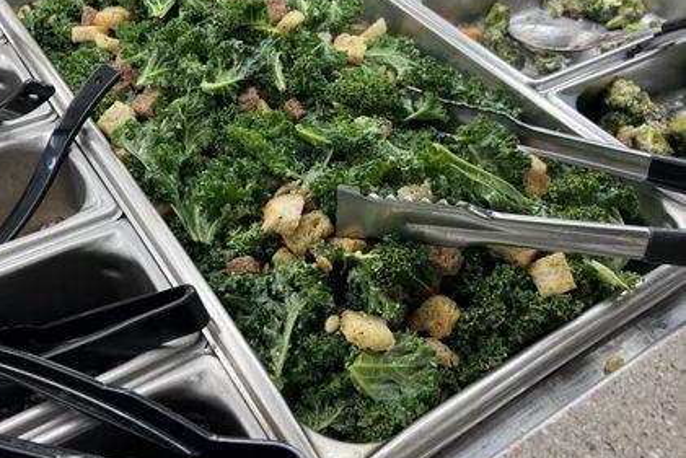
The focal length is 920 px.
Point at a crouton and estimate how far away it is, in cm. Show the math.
Location: (365, 331)
Opposite edges: (339, 318), (393, 344)
Apparent span = √((393 − 339)² + (344 − 318)²) = 60 px
Real span ≈ 3.6 cm
Distance from the camera = focal length × real span / apparent span = 920 × 3.6 / 60 = 55.2 cm
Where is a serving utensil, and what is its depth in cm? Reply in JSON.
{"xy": [79, 344], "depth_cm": 50.7}
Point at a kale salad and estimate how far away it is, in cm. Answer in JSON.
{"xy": [282, 157], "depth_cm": 65.6}
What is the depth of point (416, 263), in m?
0.58
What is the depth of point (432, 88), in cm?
75.4
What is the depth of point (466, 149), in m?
0.67
